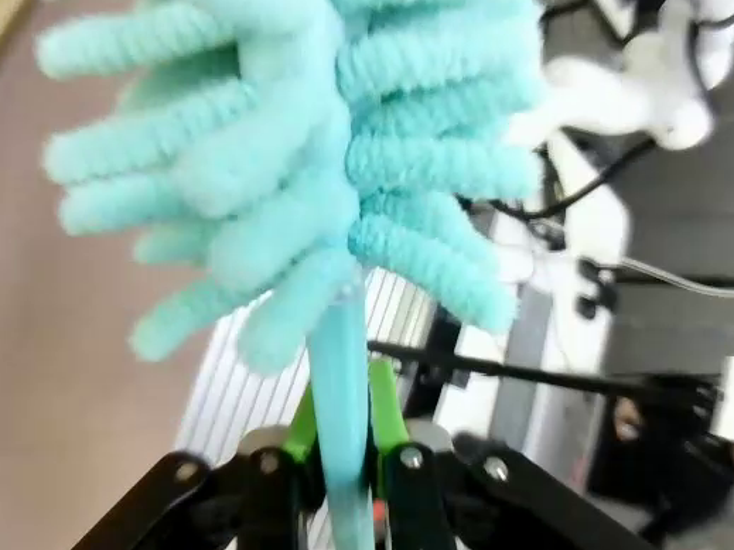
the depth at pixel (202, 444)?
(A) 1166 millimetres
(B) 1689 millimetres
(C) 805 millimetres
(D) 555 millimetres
C
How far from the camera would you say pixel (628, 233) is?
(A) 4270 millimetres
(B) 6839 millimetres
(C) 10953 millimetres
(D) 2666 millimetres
D
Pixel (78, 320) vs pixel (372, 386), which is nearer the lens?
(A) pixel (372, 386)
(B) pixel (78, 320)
A
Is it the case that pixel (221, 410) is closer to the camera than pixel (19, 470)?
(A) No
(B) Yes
A
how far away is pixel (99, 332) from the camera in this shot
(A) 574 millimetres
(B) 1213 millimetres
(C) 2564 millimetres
A
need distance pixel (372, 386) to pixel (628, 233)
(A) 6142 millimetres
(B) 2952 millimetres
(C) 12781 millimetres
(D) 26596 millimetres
B
